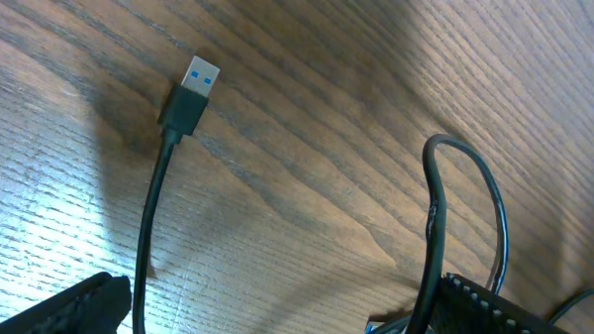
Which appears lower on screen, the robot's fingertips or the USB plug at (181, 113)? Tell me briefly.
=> In the shot, the robot's fingertips appear lower than the USB plug at (181, 113).
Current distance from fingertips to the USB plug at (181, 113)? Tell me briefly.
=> The distance from the fingertips to the USB plug at (181, 113) is 7.8 centimeters.
